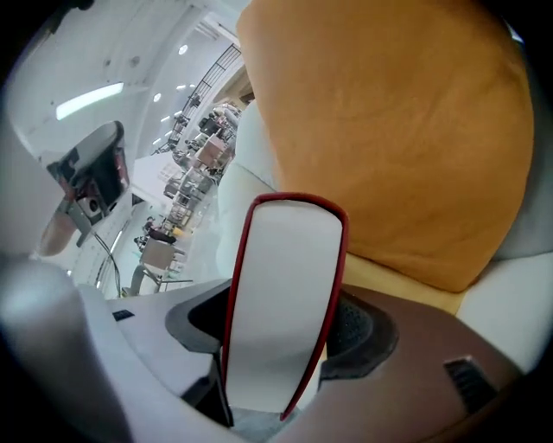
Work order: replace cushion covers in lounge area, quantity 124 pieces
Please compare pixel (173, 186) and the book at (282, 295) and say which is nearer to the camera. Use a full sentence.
Comparing pixel (173, 186) and the book at (282, 295), the smaller distance from the camera belongs to the book at (282, 295).

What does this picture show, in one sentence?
It shows a wide-angle view of a gripper grasping a white, red-edged object beside an orange cushion in a large, bright room.

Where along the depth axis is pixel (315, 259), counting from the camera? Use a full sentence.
Pixel (315, 259) sits 0.06 metres from the camera.

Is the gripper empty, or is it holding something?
It is holding something between its jaws.

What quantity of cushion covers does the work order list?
The work order lists 124 pieces.

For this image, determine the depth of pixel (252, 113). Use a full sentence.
The picture puts pixel (252, 113) at a depth of 0.28 metres.

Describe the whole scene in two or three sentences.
A gripper holds a white object with a dark red edge, shaped like a thin slab or book, in front of a pale sofa-like seat with a large mustard-orange cushion. In the background is a big, bright white room with ceiling lights, a railing and many desks and chairs.

